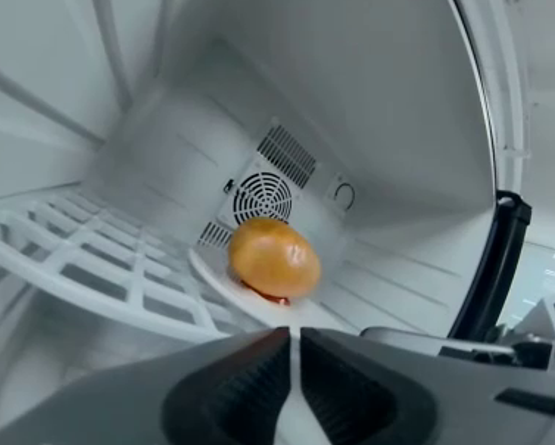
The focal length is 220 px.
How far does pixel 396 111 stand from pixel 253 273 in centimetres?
20.8

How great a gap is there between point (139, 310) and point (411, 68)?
0.786 ft

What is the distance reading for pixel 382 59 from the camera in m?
0.151

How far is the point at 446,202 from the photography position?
0.262m

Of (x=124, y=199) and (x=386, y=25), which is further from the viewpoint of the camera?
(x=124, y=199)

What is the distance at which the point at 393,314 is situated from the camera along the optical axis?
0.260 meters

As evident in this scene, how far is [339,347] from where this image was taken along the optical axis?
3.21 inches

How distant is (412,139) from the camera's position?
21.3cm

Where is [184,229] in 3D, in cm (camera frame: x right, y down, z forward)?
(-10.5, 0.8, 24.4)

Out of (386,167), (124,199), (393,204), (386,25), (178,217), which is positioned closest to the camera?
(386,25)

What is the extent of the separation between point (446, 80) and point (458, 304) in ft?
0.796

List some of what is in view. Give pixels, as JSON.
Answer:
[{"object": "food", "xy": [273, 260]}]

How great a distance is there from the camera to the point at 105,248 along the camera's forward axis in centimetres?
10.8

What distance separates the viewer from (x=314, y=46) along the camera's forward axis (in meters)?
0.175

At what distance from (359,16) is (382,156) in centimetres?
18.3

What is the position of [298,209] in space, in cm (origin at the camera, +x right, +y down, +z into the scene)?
(2.9, -1.8, 31.5)

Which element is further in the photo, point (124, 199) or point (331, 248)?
point (331, 248)

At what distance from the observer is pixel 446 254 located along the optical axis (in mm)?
243
